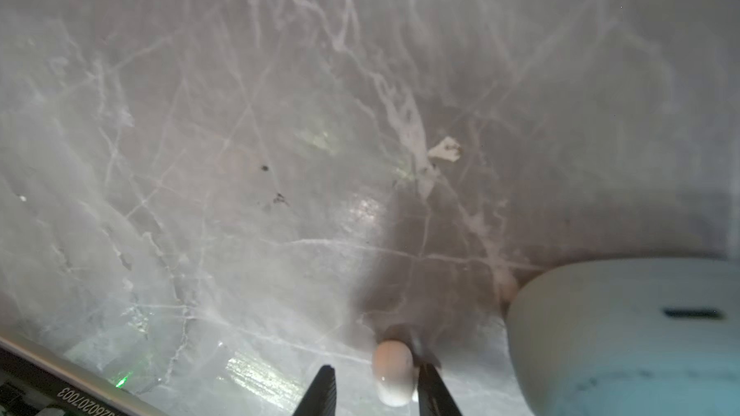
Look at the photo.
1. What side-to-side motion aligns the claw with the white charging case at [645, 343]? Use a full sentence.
To line the gripper up with the white charging case at [645, 343], it needs to move 5.0 cm right.
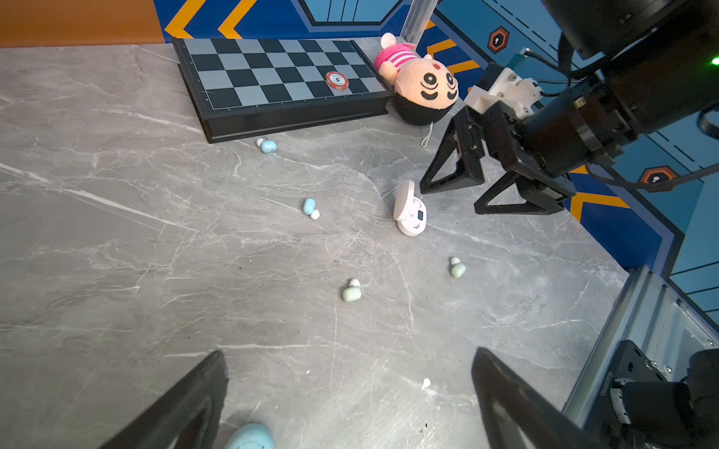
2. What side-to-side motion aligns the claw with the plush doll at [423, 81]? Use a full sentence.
To line the gripper up with the plush doll at [423, 81], it needs to move 12.8 cm right.
